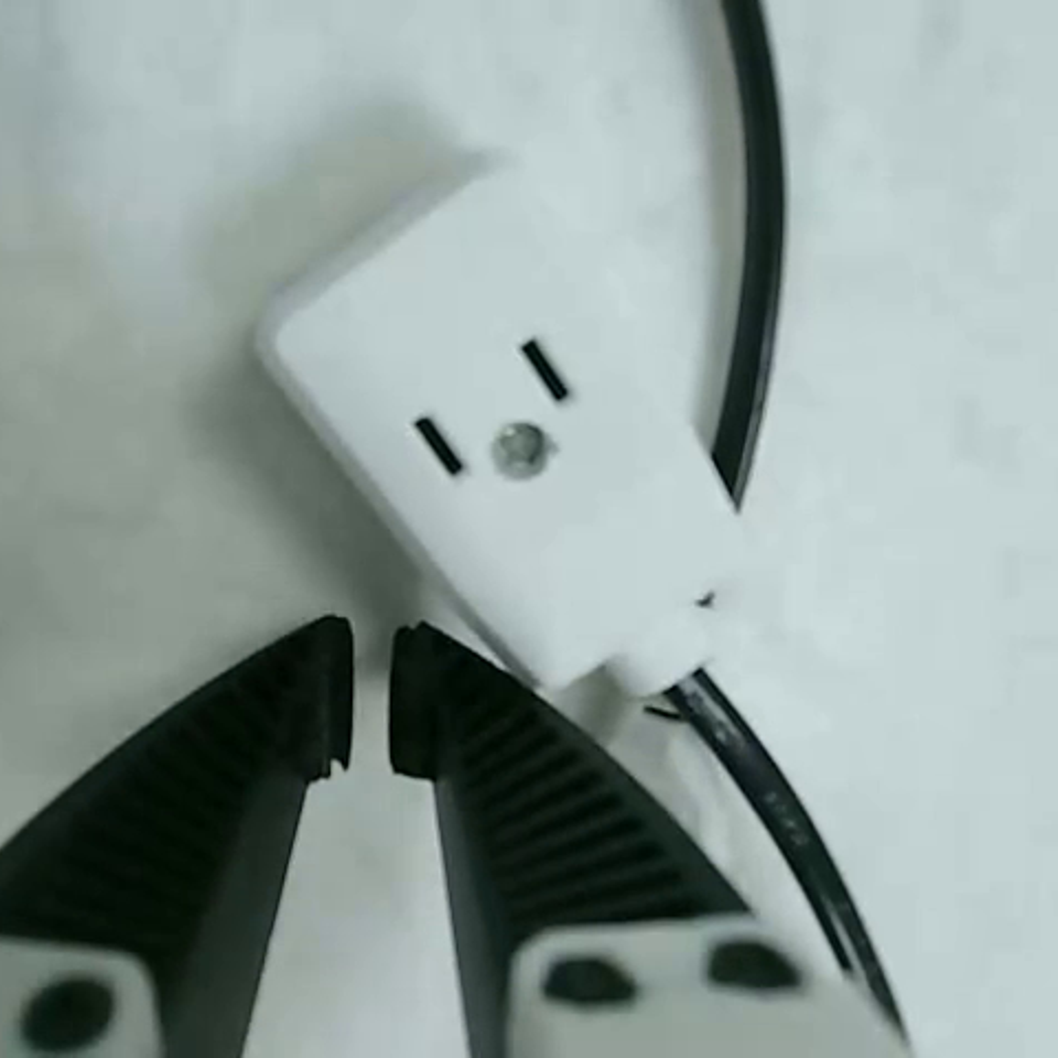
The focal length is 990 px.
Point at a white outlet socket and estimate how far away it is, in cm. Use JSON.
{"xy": [512, 463], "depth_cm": 11.3}
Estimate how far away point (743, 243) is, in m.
0.12
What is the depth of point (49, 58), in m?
0.12
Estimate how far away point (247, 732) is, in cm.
11.0
